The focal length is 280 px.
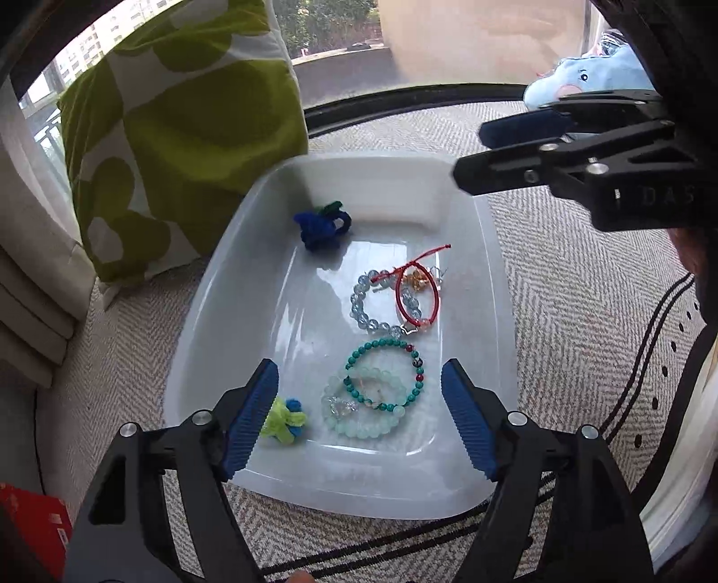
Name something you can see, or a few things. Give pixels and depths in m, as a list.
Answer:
- white tray [497, 314]: 0.148 m

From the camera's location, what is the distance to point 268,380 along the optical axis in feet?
0.340

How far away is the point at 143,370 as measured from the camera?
0.744 feet

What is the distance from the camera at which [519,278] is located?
0.237 metres

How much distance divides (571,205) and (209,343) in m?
0.440

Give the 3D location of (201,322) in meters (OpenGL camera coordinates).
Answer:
(-0.111, -0.021, -0.172)

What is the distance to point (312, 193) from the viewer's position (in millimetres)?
279

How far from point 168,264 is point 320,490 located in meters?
0.309

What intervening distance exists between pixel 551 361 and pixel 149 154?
43.0 cm

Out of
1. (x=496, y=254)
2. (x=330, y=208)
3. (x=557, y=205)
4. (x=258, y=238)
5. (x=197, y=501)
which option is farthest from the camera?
(x=557, y=205)

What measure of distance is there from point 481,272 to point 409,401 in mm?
106

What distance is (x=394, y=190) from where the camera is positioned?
0.870 feet

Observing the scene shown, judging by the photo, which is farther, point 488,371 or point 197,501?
point 488,371

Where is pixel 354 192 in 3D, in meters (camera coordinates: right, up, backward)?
(-0.004, 0.104, -0.274)

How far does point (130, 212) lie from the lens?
0.220m

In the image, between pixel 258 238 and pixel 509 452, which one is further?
pixel 258 238

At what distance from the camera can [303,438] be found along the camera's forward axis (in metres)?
0.185

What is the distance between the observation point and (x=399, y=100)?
0.452 metres
